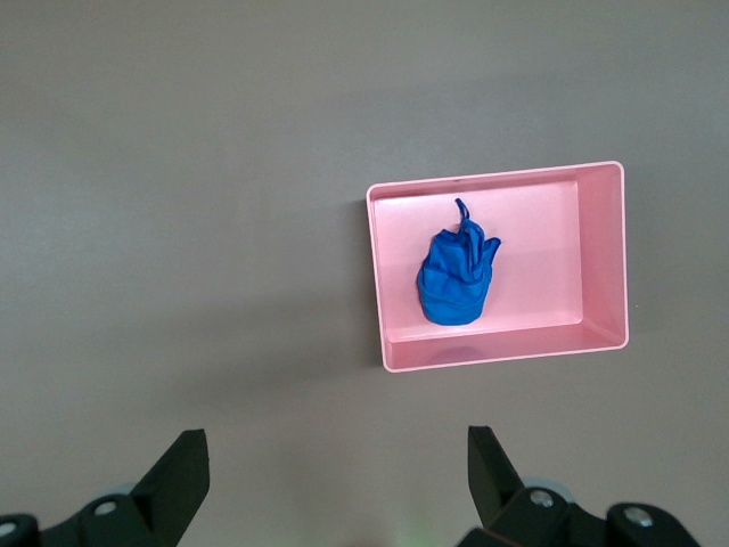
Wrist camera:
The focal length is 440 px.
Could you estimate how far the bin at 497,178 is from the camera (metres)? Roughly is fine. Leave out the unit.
0.57

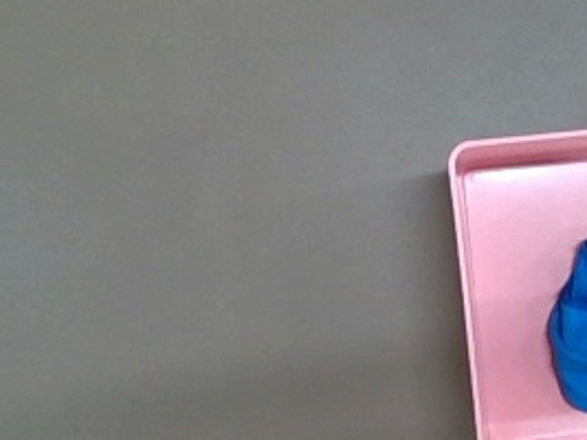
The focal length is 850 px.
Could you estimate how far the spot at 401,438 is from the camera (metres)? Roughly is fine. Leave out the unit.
0.64

